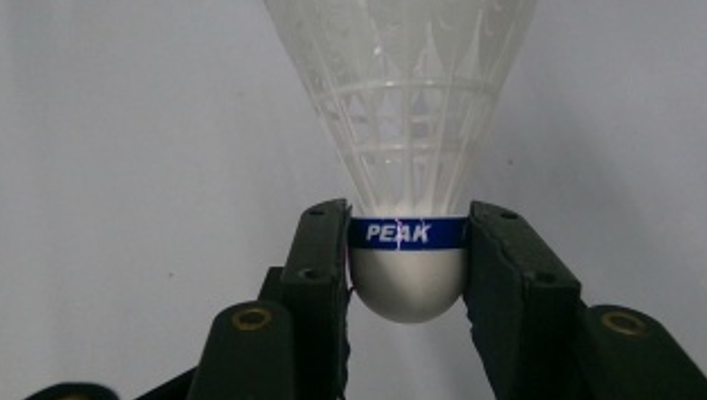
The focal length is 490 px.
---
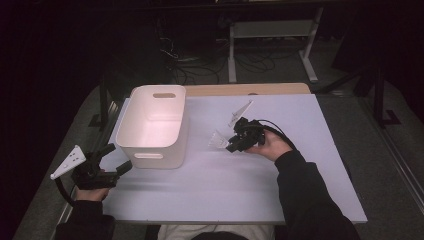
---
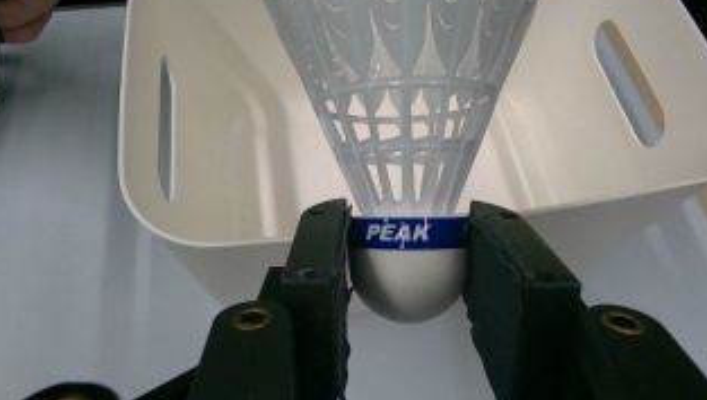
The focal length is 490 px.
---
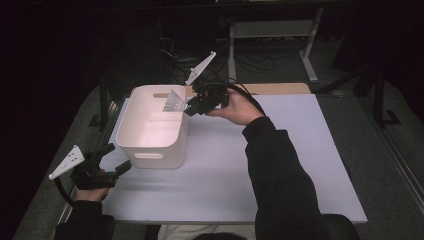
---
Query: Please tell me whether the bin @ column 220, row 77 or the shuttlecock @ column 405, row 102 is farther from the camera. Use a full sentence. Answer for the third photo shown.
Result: Given the bin @ column 220, row 77 and the shuttlecock @ column 405, row 102, the farther one from the lens is the bin.
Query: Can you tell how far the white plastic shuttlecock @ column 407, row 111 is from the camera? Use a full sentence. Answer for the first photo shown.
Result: From the lens, the white plastic shuttlecock @ column 407, row 111 is about 8.2 centimetres away.
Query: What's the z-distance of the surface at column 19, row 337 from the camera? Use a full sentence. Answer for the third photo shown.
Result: The scene depth at the surface at column 19, row 337 is 29.2 centimetres.
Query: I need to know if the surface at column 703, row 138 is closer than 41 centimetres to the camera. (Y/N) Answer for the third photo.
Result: Y.
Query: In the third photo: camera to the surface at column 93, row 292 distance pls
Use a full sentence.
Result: Measured from the camera, the surface at column 93, row 292 is 30.7 centimetres away.
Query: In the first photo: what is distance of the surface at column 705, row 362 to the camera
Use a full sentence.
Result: The distance from the camera to the surface at column 705, row 362 comes out to 15.1 centimetres.
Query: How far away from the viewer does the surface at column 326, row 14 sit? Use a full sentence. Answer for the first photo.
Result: Along the camera's viewing axis, the surface at column 326, row 14 is 7.9 centimetres out.
